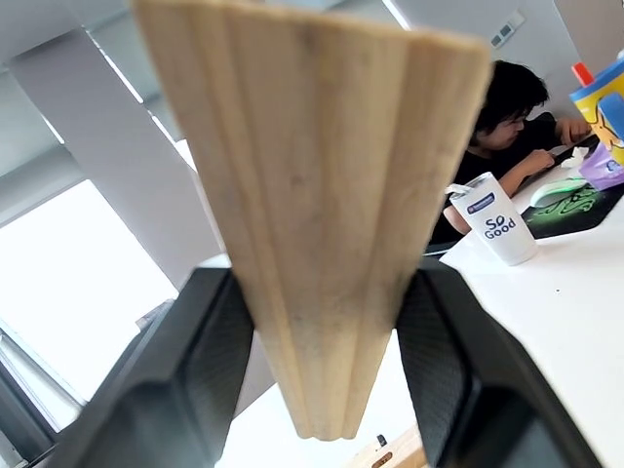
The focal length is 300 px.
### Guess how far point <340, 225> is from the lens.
6.4 centimetres, roughly.

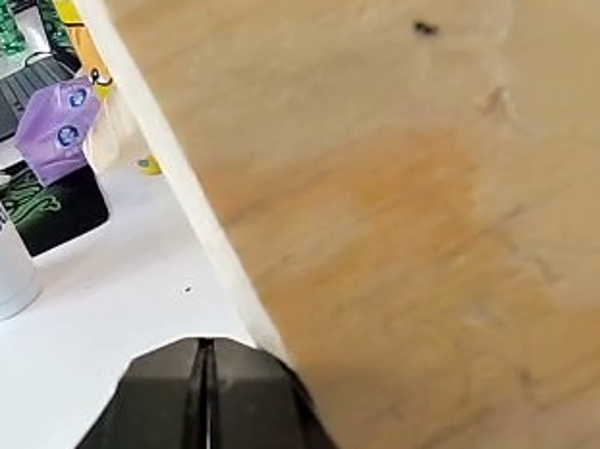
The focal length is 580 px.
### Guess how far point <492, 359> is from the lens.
9.2 centimetres, roughly.

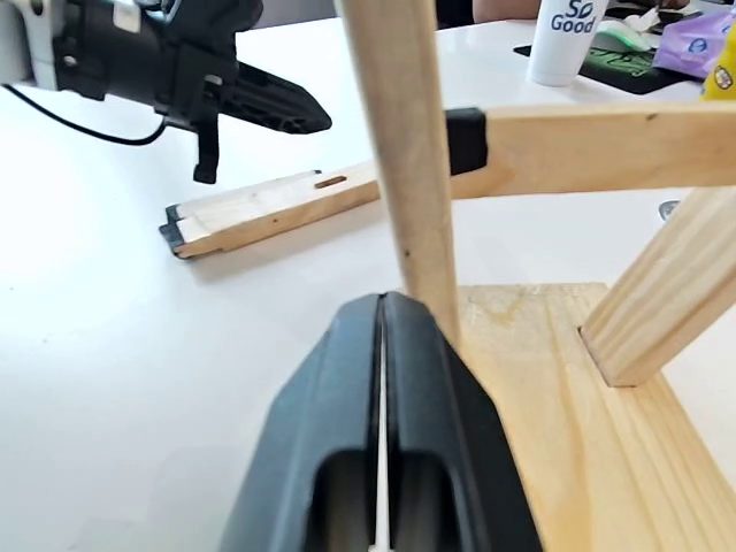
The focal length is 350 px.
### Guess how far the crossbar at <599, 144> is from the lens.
10.6 centimetres, roughly.

